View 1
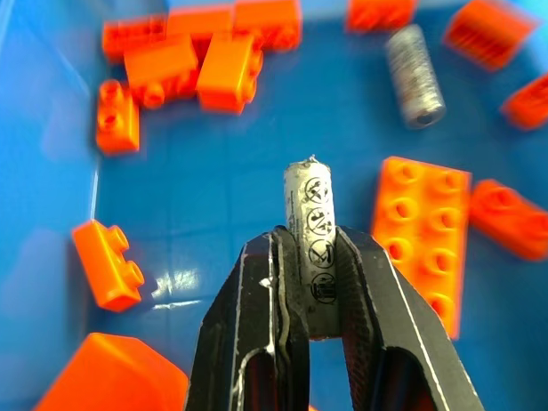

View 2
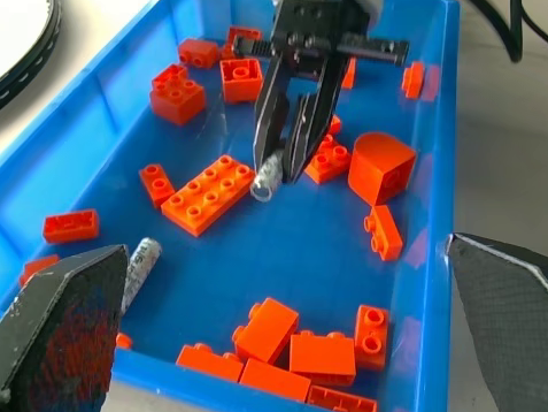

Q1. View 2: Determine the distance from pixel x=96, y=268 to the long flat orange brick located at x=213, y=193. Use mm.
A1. approximately 194 millimetres

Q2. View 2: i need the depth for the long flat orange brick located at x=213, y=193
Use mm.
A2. approximately 273 millimetres

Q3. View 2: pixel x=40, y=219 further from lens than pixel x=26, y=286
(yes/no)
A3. yes

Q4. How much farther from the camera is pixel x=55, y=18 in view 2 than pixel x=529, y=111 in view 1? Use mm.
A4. 284 millimetres

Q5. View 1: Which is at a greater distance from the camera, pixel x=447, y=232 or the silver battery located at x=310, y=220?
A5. pixel x=447, y=232

